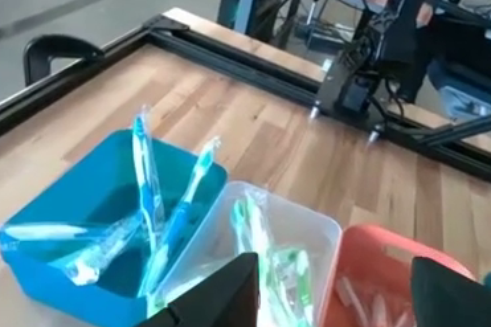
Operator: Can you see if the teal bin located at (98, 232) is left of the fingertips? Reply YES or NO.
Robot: YES
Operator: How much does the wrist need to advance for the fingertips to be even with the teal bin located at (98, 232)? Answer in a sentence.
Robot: The approach-axis offset between the TCP and the teal bin located at (98, 232) is 9.4 inches.
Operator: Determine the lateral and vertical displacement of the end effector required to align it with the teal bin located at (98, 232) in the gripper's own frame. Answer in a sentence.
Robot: To line the gripper up with the teal bin located at (98, 232) in its own frame, it should move 7.2 inches to the left and 3.5 inches down.
